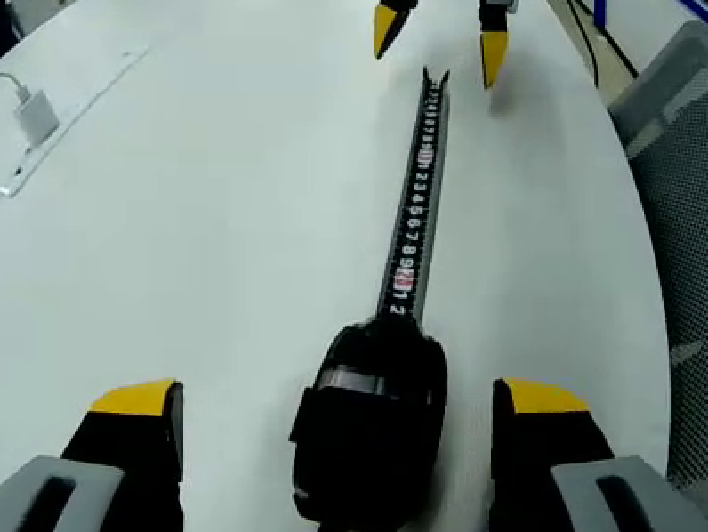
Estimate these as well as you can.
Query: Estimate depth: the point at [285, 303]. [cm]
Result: 22.2 cm
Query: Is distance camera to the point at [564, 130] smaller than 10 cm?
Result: No
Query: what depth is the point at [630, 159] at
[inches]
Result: 12.1 in
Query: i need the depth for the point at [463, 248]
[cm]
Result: 24.2 cm
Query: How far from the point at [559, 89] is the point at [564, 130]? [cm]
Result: 7.7 cm
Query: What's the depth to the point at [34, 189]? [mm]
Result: 272 mm
